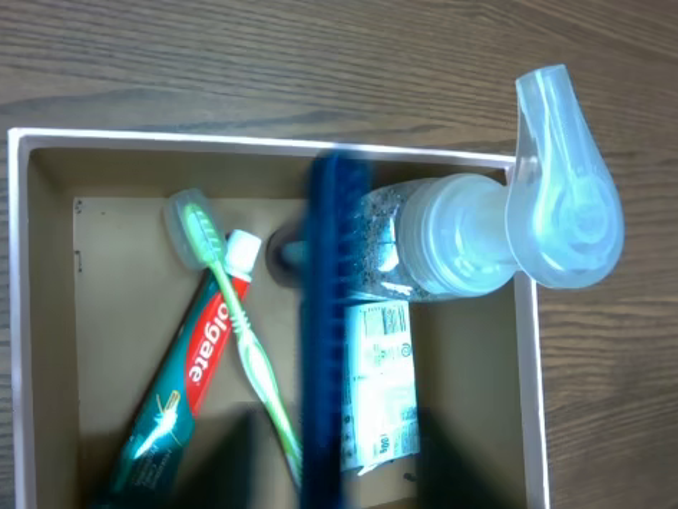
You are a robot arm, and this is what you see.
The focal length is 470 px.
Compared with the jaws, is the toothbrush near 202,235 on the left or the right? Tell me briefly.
Left, I think.
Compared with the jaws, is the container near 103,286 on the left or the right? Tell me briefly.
Left, I think.
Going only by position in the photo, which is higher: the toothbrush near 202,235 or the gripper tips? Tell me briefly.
The toothbrush near 202,235 is higher in the photo.
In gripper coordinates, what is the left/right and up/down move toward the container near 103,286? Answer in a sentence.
The gripper should go 11.3 centimeters left and 3.8 centimeters down.
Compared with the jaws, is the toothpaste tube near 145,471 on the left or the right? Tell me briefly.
Left, I think.
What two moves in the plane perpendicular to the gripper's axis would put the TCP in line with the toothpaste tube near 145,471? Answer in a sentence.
Shift 8.7 centimeters left and 10.6 centimeters down.
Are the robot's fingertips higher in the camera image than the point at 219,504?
Yes.
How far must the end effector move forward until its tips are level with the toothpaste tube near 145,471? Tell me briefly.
7.5 centimeters in the pointing direction.
